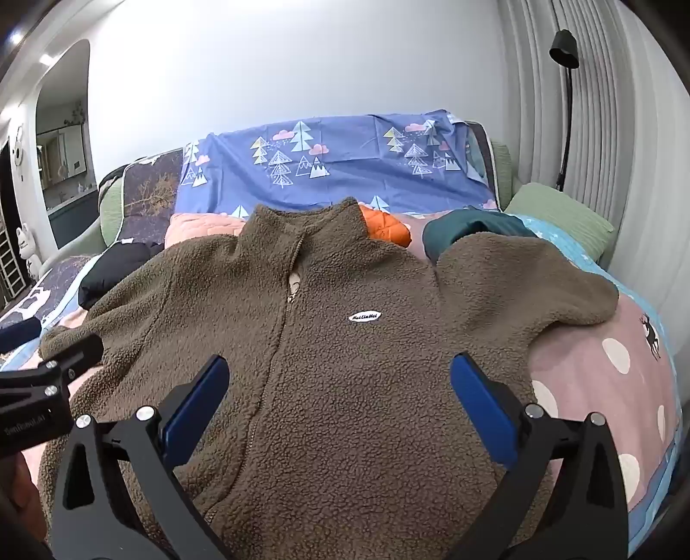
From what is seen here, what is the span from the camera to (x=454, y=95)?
1095mm

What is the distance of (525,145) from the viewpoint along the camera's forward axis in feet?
3.56

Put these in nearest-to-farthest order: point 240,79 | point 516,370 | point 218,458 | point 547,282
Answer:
point 218,458, point 516,370, point 547,282, point 240,79

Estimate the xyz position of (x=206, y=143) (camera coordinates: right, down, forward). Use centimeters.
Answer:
(-65.0, -66.5, 103.3)

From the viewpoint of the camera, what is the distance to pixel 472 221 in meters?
0.39

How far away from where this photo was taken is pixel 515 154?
1.19 metres

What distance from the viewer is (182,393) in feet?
0.24

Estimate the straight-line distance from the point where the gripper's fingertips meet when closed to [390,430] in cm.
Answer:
12.4

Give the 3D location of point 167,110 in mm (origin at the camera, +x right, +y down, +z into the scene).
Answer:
(-993, -973, 1023)

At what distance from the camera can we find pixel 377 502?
0.14m

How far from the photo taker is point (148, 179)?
104.4 centimetres

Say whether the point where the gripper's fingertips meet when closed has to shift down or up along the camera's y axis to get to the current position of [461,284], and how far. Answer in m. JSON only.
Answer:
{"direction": "up", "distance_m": 0.032}

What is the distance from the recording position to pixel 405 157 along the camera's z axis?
3.429 feet

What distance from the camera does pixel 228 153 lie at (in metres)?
1.03

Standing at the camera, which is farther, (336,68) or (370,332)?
(336,68)

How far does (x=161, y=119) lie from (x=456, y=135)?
1597mm

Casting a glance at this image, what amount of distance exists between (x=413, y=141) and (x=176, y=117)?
1.28 m

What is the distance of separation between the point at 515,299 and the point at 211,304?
444mm

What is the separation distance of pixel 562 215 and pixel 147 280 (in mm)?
1264

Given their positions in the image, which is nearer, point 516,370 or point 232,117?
point 516,370

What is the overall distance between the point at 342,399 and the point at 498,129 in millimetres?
1670

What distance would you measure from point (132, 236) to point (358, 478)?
1.44 m

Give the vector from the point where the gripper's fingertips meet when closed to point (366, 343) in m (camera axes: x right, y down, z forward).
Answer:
(0.029, 0.038, 0.179)

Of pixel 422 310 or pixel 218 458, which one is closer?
pixel 218 458

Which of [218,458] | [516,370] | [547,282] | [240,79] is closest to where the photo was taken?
[218,458]

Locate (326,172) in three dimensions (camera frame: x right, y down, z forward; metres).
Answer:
(-0.064, -0.457, 1.051)

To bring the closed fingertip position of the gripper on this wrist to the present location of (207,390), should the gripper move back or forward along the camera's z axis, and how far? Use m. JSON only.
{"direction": "back", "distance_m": 0.044}
